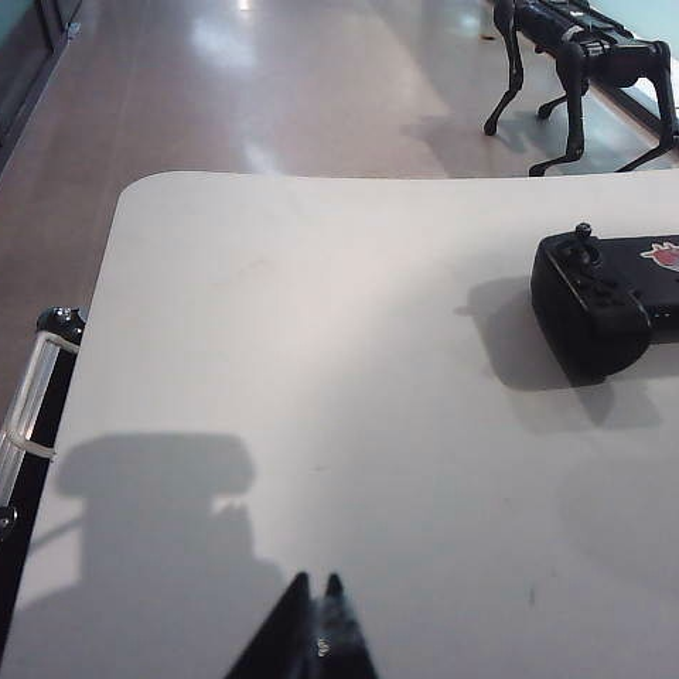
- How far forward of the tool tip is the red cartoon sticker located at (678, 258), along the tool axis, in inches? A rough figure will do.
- 13 inches
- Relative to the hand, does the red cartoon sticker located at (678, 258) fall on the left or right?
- right
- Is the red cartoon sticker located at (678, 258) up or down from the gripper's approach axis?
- down
